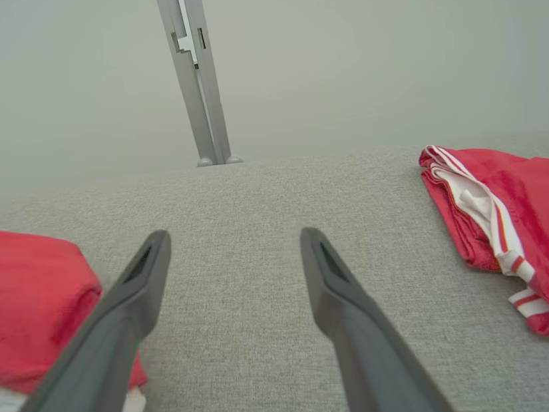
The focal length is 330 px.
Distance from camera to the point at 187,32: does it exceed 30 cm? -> Yes.
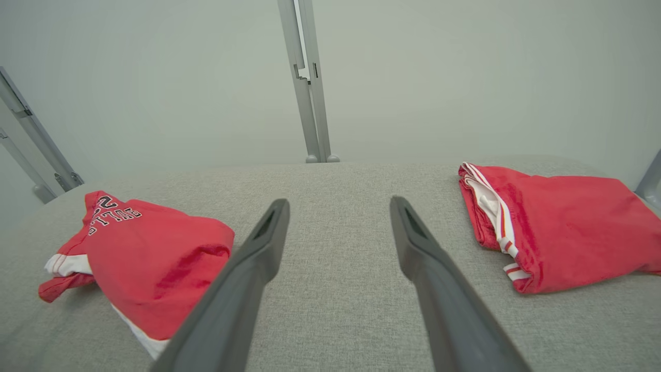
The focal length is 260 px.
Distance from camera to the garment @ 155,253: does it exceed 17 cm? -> Yes.
